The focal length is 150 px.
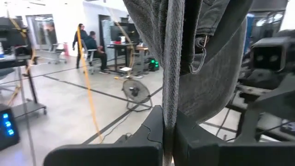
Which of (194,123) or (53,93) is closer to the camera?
(194,123)

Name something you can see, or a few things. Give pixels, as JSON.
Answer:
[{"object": "small strap buckle", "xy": [200, 42]}, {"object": "hat", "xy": [203, 60]}]

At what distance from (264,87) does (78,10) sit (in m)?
6.11

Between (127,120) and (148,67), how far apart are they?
3.06 meters

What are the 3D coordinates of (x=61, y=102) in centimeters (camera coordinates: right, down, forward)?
(-176.2, 37.3, 298.1)

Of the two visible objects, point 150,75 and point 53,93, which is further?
point 150,75

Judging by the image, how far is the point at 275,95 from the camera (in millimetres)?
177

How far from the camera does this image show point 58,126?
2.26 metres

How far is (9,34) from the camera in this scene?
1969 millimetres

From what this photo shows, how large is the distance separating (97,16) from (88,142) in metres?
4.59

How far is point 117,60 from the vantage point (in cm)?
498.0

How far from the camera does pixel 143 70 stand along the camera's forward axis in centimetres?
501.9

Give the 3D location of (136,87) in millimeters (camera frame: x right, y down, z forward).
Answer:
(-219, 53, 2730)

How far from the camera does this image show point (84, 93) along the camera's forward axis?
135.57 inches

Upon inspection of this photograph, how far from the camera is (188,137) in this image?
0.06 metres

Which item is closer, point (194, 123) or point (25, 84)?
point (194, 123)

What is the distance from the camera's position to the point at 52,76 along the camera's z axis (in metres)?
4.59

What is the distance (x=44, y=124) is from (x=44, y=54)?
3.88m
